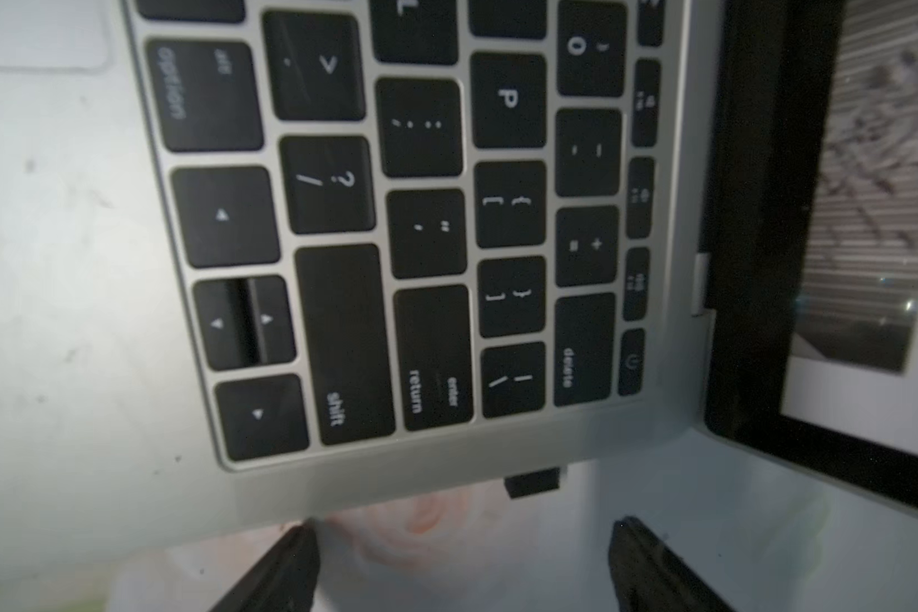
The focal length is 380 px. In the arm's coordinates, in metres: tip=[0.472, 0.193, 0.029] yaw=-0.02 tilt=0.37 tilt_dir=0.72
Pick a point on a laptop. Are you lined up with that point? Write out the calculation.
Laptop: at (88, 266)
Spot straight below the gripper: (444, 504)
Error right in the picture ≈ -0.069 m
Error up in the picture ≈ 0.064 m
Picture right, in the arm's axes = (cos(yaw), sin(yaw)) = (cos(-0.02), sin(-0.02)) = (1.000, -0.020)
Picture up, in the arm's axes = (-sin(yaw), cos(yaw)) = (0.020, 1.000)
Move = error right × picture right + error up × picture up = -0.069 × (1.000, -0.020) + 0.064 × (0.020, 1.000) = (-0.068, 0.065) m
New position = tip + move = (0.472, 0.193) + (-0.068, 0.065) = (0.404, 0.258) m
Distance to move = √((-0.068)² + 0.065²) = 0.094 m
Lined up (within 0.02 m)? 0.094 ≥ 0.02, so no
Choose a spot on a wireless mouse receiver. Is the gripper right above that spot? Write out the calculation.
Wireless mouse receiver: at (533, 481)
Spot straight below the gripper: (444, 504)
Error right in the picture ≈ 0.026 m
Error up in the picture ≈ 0.006 m
Picture right, in the arm's axes = (cos(yaw), sin(yaw)) = (cos(-0.02), sin(-0.02)) = (1.000, -0.020)
Picture up, in the arm's axes = (-sin(yaw), cos(yaw)) = (0.020, 1.000)
Move = error right × picture right + error up × picture up = 0.026 × (1.000, -0.020) + 0.006 × (0.020, 1.000) = (0.026, 0.005) m
New position = tip + move = (0.472, 0.193) + (0.026, 0.005) = (0.498, 0.198) m
Distance to move = √(0.026² + 0.005²) = 0.026 m
Lined up (within 0.02 m)? 0.026 ≥ 0.02, so no
